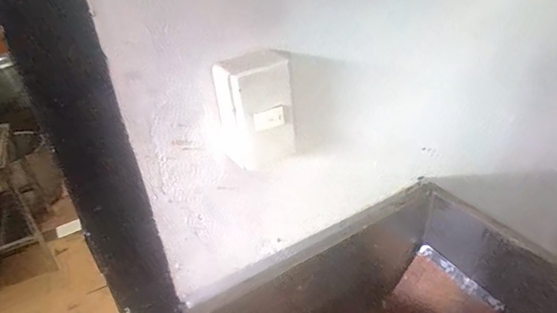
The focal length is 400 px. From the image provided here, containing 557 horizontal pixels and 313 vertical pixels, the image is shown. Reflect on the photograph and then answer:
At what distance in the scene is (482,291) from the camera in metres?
0.70

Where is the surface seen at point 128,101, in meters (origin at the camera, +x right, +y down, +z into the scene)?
(-0.152, -0.056, 0.407)

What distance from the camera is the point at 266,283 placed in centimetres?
58.7

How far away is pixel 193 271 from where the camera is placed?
1.868 feet

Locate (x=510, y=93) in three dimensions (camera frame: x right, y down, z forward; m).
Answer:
(0.483, -0.131, 0.836)

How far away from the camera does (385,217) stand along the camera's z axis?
0.69 m

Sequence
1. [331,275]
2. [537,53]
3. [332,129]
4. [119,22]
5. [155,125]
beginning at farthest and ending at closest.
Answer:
[537,53], [331,275], [332,129], [155,125], [119,22]

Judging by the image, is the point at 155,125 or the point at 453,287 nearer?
the point at 155,125

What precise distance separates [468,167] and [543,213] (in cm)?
52.5

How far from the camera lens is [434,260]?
2.543ft

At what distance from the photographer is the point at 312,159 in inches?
23.03

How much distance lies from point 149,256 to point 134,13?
11.75 inches

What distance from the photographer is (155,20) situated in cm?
40.4

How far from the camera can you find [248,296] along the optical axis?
577 mm

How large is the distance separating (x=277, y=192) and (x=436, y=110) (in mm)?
340

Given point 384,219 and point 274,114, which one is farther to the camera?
point 384,219

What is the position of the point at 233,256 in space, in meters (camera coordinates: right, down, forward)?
(-0.066, 0.149, 0.597)

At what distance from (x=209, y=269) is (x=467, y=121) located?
55.9 cm

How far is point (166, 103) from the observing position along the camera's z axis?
0.44 m

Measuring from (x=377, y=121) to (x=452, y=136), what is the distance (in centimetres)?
22.0

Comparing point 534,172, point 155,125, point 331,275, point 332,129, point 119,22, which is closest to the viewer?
point 119,22

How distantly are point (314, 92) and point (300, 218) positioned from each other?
209 millimetres

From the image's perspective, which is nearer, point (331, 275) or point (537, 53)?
point (331, 275)
